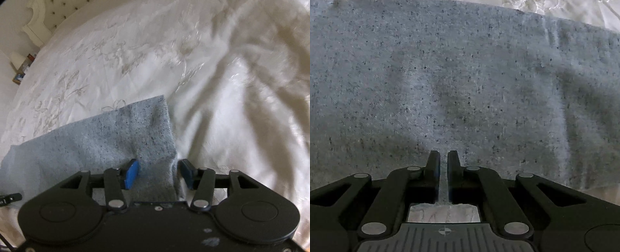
### quick q: point x=325, y=87 under 10 in from the cam? Answer yes or no.
yes

### Tell me how far it is between point x=534, y=111 and point x=318, y=159.
approx. 7.0 in

### Estimate the distance between the camera and point x=370, y=17.
approx. 8.1 in

### how far away is point x=370, y=17 from point x=362, y=147
approx. 5.0 in

### How far back from the lens is point x=534, y=111?
approx. 7.5 in

### What's the distance to point x=318, y=159 from the camera position?
approx. 6.6 in

### Is the separation between point x=362, y=147 and the camera under 10 in? Answer yes or no.
yes

### How far is it from point x=448, y=25 over to point x=409, y=77?
approx. 2.5 in

